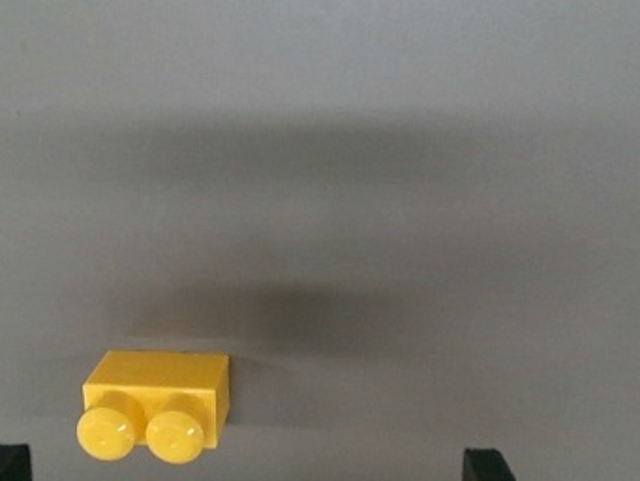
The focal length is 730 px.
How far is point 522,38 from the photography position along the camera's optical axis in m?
0.320

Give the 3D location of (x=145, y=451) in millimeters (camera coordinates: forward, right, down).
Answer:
(388, -92, 111)

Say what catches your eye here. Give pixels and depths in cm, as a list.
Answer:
- yellow block (156, 403): 33.7 cm

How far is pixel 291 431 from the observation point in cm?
38.1

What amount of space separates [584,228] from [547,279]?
0.030 metres

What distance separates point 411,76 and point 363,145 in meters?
0.038

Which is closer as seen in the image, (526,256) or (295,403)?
(526,256)

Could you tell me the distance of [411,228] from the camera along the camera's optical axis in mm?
347

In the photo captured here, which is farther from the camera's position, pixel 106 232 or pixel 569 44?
pixel 106 232

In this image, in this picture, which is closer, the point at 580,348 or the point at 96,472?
the point at 580,348

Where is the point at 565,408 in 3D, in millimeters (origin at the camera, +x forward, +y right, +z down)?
(373, 122, 83)

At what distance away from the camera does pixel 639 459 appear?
0.380 meters

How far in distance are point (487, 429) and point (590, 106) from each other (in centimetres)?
16.8

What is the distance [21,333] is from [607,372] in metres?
0.294

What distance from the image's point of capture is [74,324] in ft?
1.203

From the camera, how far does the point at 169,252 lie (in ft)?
1.161

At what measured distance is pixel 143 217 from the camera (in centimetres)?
34.9

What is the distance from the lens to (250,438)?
383 millimetres
